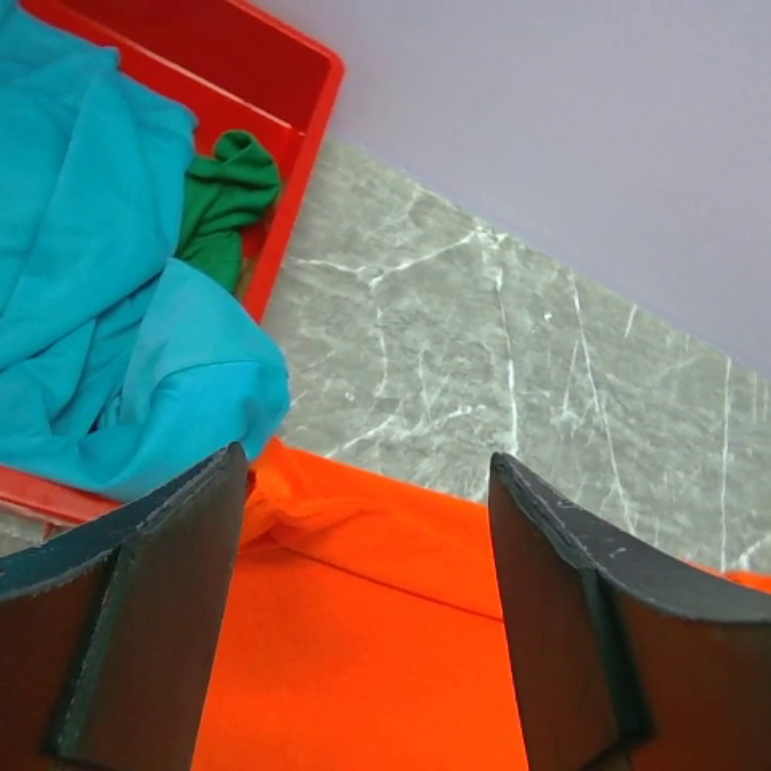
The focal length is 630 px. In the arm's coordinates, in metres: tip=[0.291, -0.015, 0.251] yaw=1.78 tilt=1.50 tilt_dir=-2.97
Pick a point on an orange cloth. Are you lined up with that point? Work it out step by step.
Orange cloth: pixel (363, 651)
Going straight down, the gripper lands at: (163, 651)
Error right in the image: about 0.113 m
Error up in the image: about 0.013 m
Image right, in the arm's axes = (cos(yaw), sin(yaw)) = (cos(1.78), sin(1.78)) = (-0.208, 0.978)
Image up, in the arm's axes = (-sin(yaw), cos(yaw)) = (-0.978, -0.208)
Move = error right * image right + error up * image up = 0.113 * (-0.208, 0.978) + 0.013 * (-0.978, -0.208) = (-0.036, 0.108) m
Target = tip + move = (0.291, -0.015) + (-0.036, 0.108) = (0.255, 0.093) m
Length of the move = sqrt((-0.036)^2 + 0.108^2) = 0.114 m
Lined up (within 0.02 m)? 0.114 >= 0.02, so no
